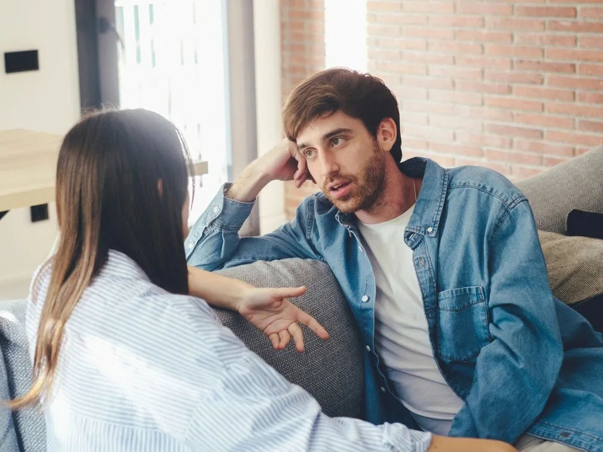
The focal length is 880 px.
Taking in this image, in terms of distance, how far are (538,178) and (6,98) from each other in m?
2.44

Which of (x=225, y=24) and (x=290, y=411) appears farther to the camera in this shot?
(x=225, y=24)

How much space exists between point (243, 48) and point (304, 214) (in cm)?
315

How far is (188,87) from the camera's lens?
478 cm

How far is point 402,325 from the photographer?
5.87ft

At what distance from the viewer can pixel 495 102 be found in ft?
14.3

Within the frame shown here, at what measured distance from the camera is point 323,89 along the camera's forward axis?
1.85 m

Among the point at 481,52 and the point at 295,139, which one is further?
the point at 481,52

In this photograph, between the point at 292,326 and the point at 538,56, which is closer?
the point at 292,326

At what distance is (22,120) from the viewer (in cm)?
388

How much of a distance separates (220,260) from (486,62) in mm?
2833

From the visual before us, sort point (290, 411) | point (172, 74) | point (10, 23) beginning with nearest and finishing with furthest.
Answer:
point (290, 411), point (10, 23), point (172, 74)

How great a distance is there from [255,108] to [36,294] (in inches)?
154

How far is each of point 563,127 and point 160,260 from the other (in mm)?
3383

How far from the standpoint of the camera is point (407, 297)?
1.79 metres

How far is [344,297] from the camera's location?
1.83 metres

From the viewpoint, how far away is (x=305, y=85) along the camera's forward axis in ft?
6.10

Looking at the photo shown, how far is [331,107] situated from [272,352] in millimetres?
542

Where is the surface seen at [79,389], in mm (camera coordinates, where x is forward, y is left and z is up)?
(1091, 276, -203)

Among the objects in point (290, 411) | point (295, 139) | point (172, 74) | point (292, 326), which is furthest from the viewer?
point (172, 74)

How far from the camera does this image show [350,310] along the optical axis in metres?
1.83

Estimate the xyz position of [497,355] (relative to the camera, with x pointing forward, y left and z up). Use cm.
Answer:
(160, -36, -24)

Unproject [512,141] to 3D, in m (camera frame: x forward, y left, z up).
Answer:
(4.35, -1.04, 0.42)
